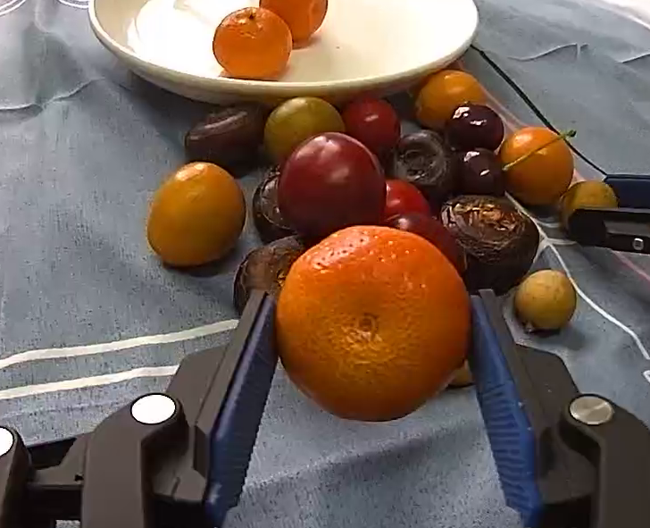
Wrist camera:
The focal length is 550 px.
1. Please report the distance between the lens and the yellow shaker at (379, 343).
No yellow shaker visible
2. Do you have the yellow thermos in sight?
No
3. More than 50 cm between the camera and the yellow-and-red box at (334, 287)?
Not found
